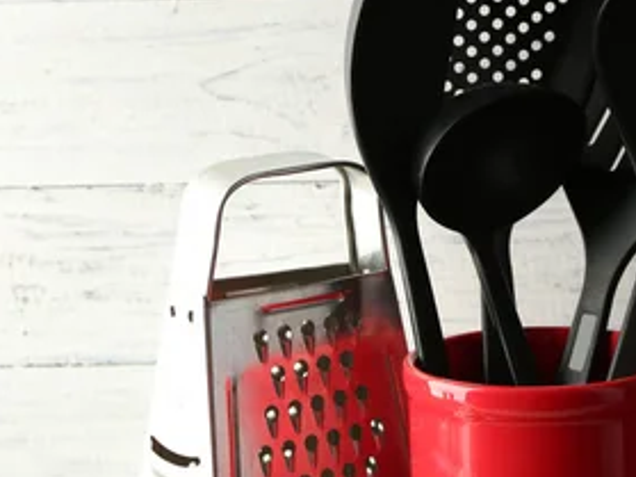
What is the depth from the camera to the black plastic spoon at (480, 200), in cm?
77.4
